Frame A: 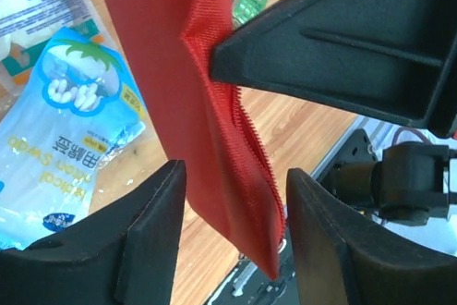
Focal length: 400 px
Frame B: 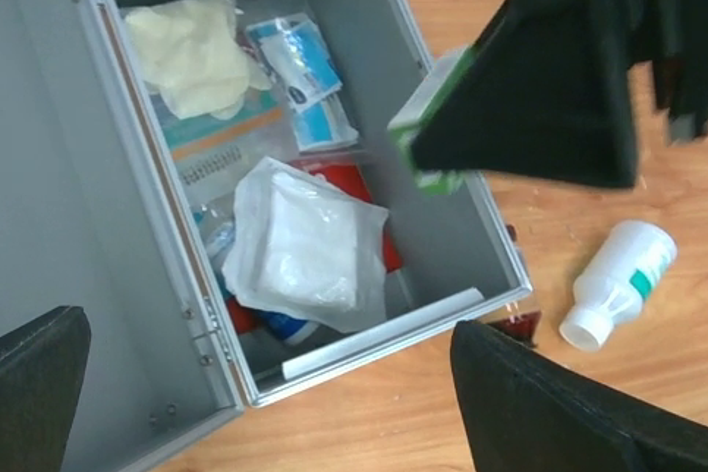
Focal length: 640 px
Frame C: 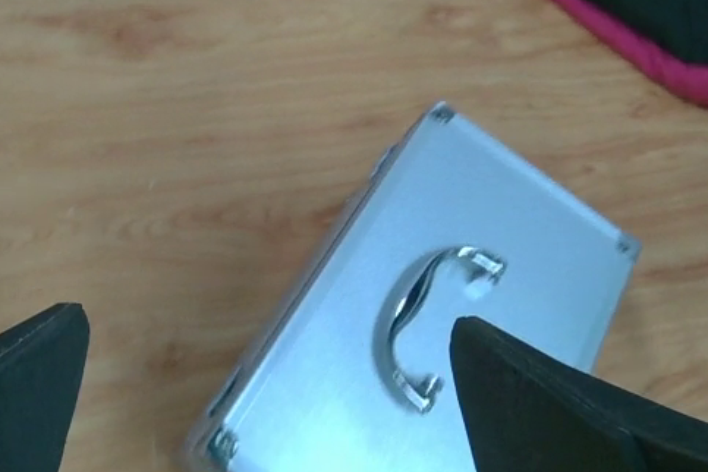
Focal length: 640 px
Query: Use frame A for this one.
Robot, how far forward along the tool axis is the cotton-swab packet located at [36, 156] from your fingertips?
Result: about 7.0 cm
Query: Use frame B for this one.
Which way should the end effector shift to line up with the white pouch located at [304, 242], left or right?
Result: right
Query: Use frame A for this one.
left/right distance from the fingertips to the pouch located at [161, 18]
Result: 2.9 cm to the left
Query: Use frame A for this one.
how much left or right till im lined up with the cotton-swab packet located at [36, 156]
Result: 13.5 cm to the left
